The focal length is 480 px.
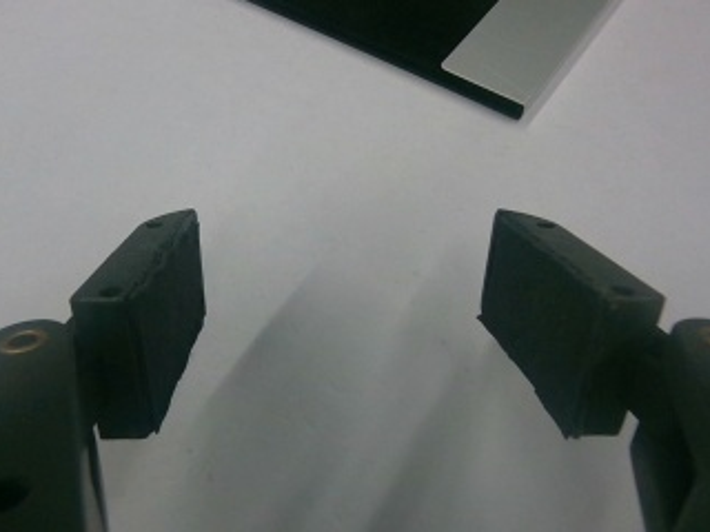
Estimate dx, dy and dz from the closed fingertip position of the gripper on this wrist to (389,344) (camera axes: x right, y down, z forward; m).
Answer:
(0.012, 0.024, 0.010)

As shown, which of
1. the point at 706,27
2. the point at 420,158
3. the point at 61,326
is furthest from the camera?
the point at 706,27

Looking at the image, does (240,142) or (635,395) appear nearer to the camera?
(635,395)

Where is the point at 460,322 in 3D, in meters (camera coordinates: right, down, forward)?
(0.025, 0.014, 0.120)

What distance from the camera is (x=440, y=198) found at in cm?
13.7

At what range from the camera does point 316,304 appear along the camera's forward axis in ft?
0.404

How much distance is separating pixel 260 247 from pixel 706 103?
0.138m

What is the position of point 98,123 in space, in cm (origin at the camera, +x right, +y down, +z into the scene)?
(-8.6, -4.8, 15.4)

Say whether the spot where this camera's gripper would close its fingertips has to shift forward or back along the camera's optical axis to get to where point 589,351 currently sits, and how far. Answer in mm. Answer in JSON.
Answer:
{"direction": "back", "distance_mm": 31}

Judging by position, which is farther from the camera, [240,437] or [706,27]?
[706,27]

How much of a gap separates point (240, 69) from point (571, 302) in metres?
0.133

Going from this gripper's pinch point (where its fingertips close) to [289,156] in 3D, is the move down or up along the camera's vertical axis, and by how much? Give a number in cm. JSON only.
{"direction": "up", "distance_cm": 2.9}

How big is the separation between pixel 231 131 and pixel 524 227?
0.097 metres

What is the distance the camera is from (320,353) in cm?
11.7

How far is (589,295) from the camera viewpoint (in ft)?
0.254

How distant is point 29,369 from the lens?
6.1cm

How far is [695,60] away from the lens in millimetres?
159

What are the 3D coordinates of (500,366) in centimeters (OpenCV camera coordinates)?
(3.4, 2.4, 11.5)

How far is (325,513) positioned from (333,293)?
0.051m

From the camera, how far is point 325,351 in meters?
0.117

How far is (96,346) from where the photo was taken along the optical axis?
0.225ft

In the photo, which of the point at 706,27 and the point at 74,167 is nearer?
the point at 74,167

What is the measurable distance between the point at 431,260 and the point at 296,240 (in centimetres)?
3.7

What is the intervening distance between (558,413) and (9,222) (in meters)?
0.153

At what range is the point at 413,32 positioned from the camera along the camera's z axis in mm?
167

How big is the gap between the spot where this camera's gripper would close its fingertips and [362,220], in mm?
29

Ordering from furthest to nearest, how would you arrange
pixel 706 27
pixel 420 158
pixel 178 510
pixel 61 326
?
pixel 706 27, pixel 420 158, pixel 178 510, pixel 61 326
